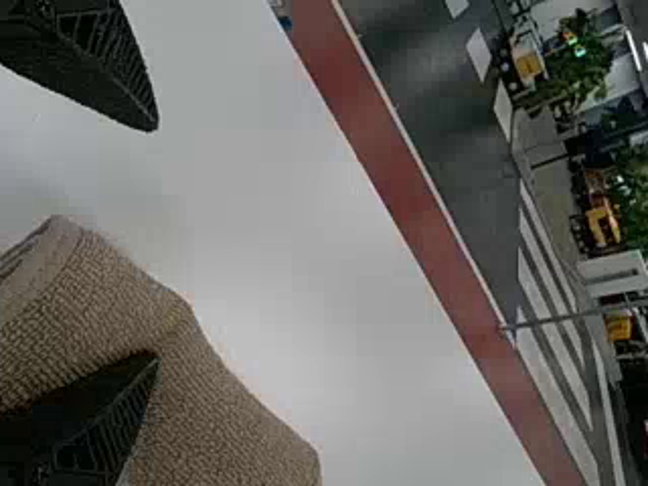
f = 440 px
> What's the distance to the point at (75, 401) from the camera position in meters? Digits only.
0.144
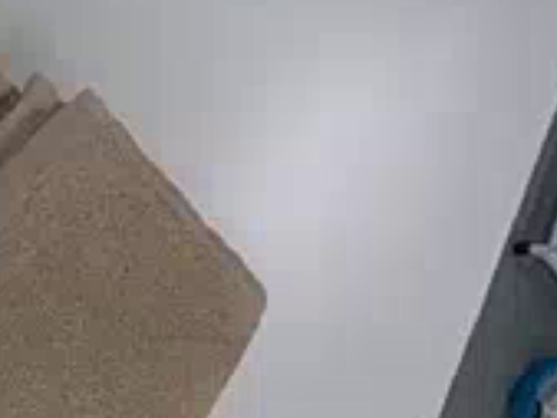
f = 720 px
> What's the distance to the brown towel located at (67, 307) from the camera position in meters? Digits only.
0.274
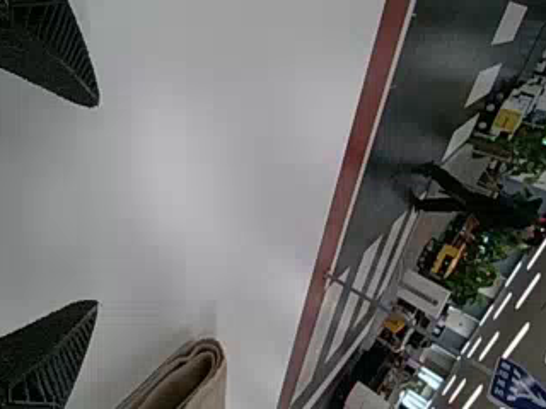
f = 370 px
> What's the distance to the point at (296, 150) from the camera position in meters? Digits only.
0.428
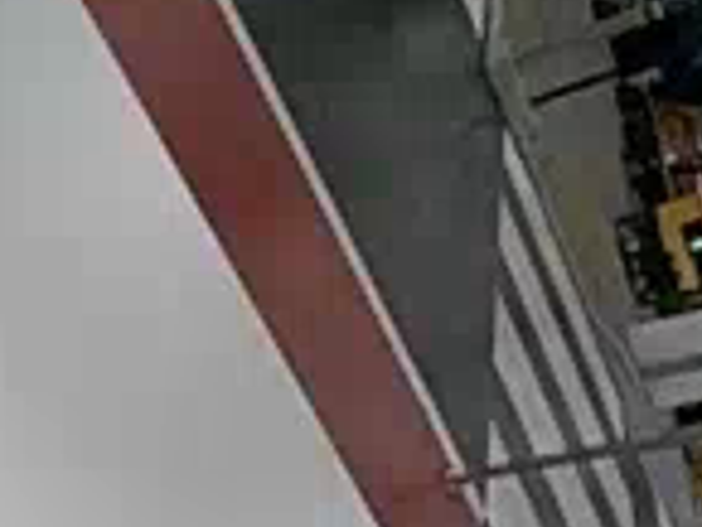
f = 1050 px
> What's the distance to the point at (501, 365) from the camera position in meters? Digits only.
4.666
